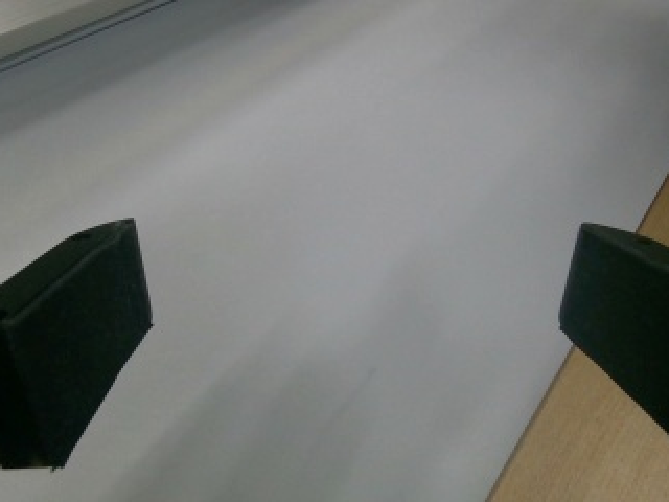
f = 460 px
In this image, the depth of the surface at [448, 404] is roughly 13.7 cm.
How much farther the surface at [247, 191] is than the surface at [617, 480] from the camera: 3.7 cm.
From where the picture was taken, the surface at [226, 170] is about 18.1 cm away.
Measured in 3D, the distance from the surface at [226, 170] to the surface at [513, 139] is 13.1 cm.
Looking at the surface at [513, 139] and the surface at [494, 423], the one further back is the surface at [513, 139].
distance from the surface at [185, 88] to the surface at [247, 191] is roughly 6.9 cm
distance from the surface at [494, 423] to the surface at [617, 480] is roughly 4.3 cm
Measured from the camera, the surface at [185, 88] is 20.6 cm away.
